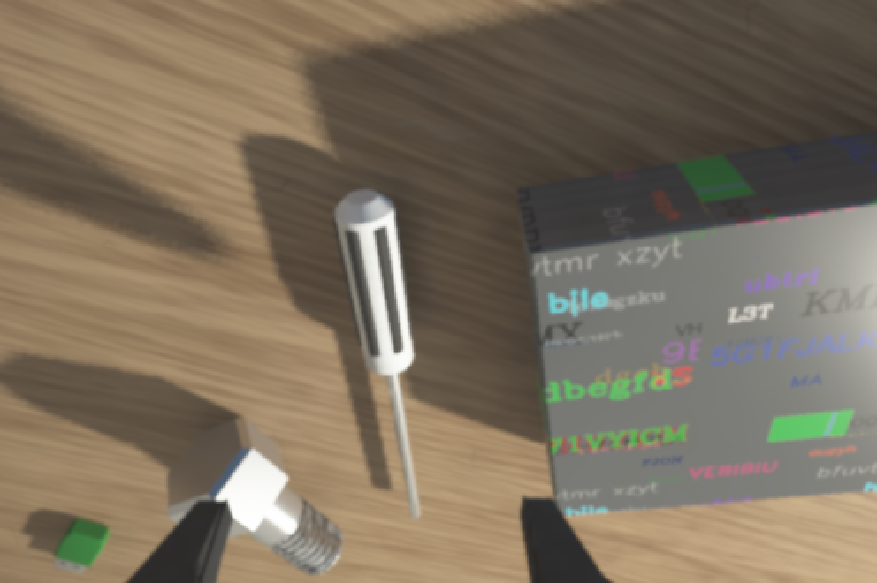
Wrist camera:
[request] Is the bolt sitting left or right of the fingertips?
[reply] From what I can see, left.
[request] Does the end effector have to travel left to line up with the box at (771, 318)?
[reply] No
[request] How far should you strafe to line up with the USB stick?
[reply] 12.8 centimetres left.
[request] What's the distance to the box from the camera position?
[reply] Roughly 12.0 centimetres from the viewpoint.
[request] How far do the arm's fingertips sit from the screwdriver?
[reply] About 4.9 centimetres straight-line.
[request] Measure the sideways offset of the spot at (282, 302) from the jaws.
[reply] 2.7 centimetres left, approximately.
